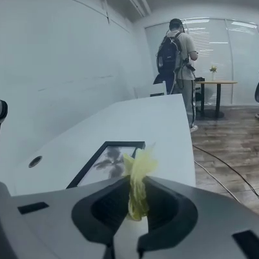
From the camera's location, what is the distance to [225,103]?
179.2 cm

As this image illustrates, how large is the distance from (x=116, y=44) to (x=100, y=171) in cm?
180.6

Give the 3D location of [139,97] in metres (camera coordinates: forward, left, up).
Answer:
(1.013, -0.108, 0.349)

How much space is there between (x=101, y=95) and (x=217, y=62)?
2656 millimetres

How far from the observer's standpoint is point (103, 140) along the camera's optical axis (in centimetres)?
30.6

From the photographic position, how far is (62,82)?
0.681 m

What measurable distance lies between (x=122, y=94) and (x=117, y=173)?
1420mm

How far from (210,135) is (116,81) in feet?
5.239

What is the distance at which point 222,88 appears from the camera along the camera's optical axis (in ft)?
5.544

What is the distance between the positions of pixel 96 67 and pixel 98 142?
1.046 metres

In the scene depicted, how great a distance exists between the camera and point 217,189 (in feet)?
1.839

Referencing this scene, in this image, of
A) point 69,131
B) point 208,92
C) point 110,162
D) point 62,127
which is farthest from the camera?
point 208,92

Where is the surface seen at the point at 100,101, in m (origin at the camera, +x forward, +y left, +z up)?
(1.066, 0.332, 0.319)

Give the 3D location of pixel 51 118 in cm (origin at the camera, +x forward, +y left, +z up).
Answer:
(63.4, 58.0, 7.8)

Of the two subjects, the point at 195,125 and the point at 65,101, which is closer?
the point at 65,101

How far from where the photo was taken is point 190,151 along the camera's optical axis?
6.70 inches

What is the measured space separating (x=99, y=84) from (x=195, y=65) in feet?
7.327

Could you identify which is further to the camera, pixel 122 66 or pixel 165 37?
pixel 122 66

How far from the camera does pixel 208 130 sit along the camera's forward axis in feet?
4.203

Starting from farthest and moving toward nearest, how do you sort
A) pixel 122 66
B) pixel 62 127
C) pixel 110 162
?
pixel 122 66 → pixel 62 127 → pixel 110 162

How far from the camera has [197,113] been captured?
185.7cm

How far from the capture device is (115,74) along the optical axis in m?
1.295

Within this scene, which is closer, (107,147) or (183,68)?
(107,147)
